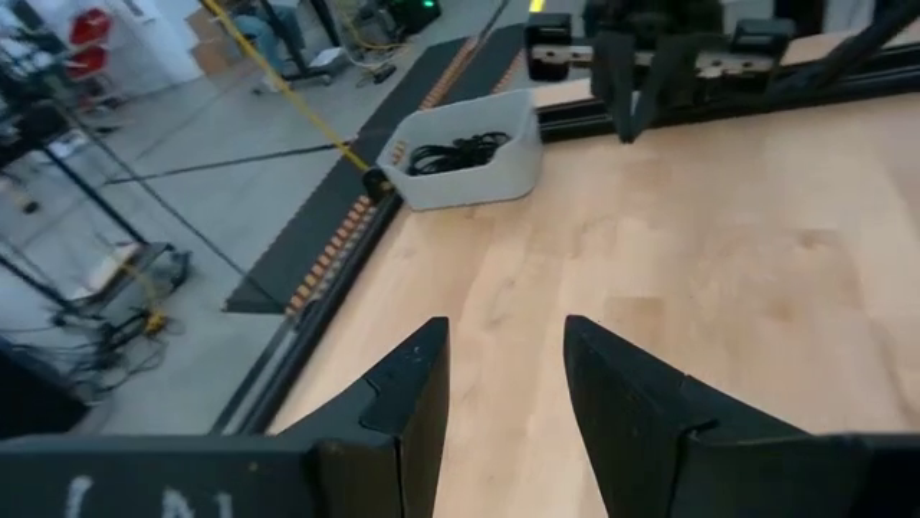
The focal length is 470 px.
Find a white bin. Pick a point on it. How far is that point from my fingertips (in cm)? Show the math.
Where the fingertips would meet: pixel (506, 345), depth: about 11.0 cm
White bin: pixel (503, 180), depth: about 56.2 cm
Forward = object depth - fingertip depth = 56.2 - 11.0 = 45.2 cm
Right of the fingertips: about 3.8 cm
Down from the fingertips: about -11.9 cm
Total distance = sqrt(forward^2 + right^2 + down^2) = sqrt(45.2^2 + 3.8^2 + (-11.9)^2) = 46.9 cm
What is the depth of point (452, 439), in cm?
37.3
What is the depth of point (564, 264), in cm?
47.3
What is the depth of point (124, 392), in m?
1.903
